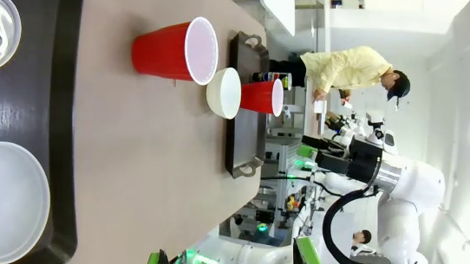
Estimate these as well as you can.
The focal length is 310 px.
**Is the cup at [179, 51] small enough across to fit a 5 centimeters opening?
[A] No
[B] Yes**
[A]

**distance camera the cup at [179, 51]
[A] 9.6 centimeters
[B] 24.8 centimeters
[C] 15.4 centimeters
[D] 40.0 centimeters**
[D]

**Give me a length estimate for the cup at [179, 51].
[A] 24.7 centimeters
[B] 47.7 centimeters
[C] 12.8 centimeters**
[C]

